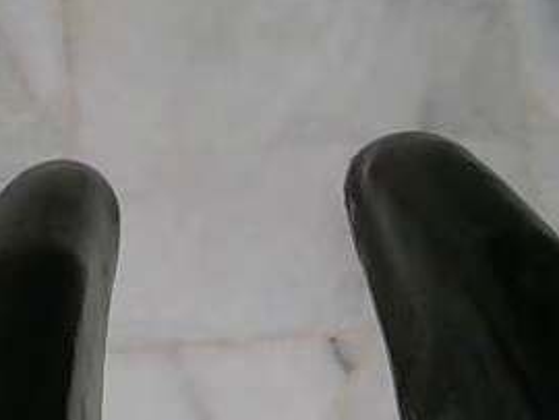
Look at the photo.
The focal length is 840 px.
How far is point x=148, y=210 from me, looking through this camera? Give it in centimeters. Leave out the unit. 65.5
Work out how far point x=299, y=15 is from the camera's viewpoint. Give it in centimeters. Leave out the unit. 70.9
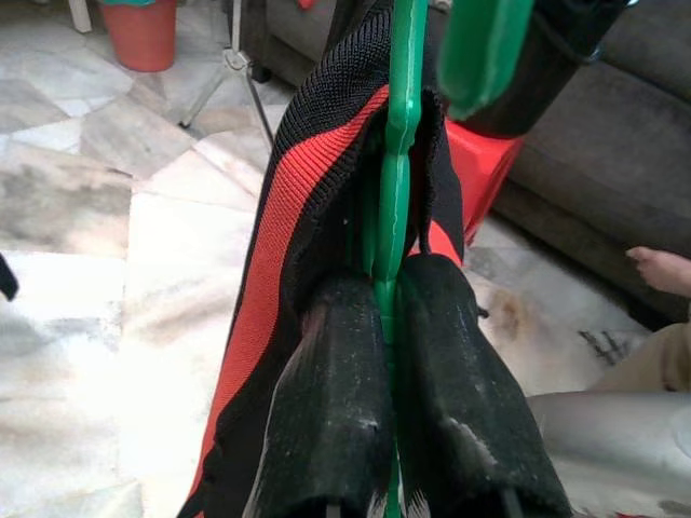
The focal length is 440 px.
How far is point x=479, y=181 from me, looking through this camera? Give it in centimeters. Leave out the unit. 92.4
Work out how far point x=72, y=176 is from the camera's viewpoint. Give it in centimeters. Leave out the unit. 111.0
